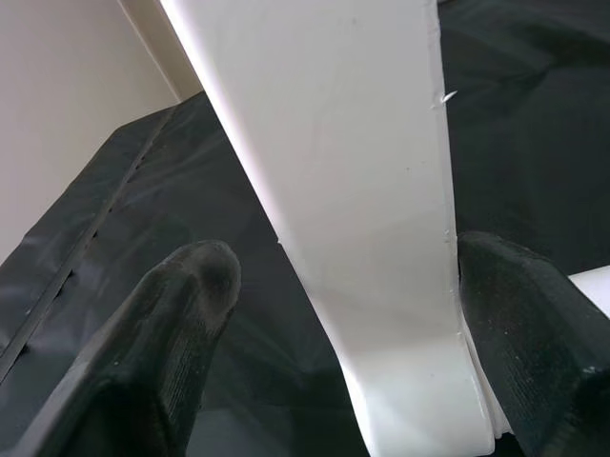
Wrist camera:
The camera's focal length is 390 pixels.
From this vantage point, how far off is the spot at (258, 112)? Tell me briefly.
Maybe 6.7 cm.
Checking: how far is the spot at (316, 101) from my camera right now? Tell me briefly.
Somewhere near 6.7 cm.
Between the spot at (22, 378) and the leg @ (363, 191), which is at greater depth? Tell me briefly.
Looks like the spot at (22, 378).
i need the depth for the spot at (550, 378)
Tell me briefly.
Looks like 6.2 cm.
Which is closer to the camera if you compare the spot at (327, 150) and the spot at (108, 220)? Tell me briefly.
the spot at (327, 150)
